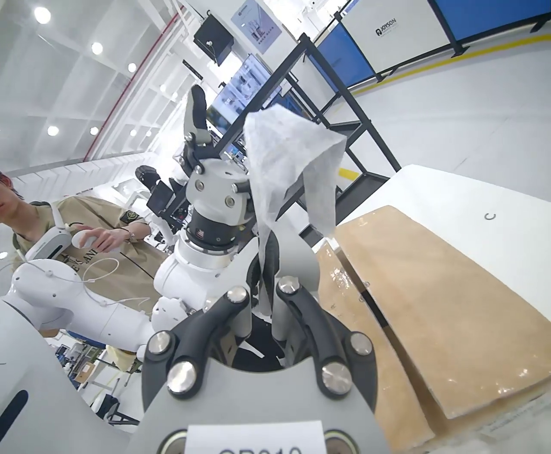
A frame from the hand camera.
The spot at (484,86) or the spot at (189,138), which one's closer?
The spot at (189,138).
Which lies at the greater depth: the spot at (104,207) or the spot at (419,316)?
The spot at (104,207).
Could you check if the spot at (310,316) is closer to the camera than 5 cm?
No.
